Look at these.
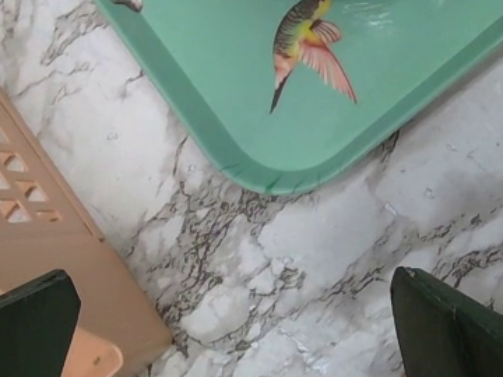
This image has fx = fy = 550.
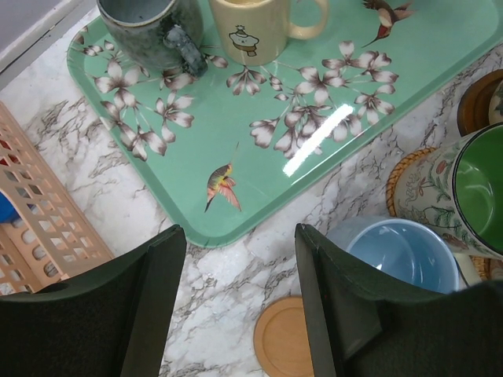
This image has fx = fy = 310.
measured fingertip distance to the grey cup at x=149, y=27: 0.229 meters.
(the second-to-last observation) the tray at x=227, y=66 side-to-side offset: Left: 0.007 meters.
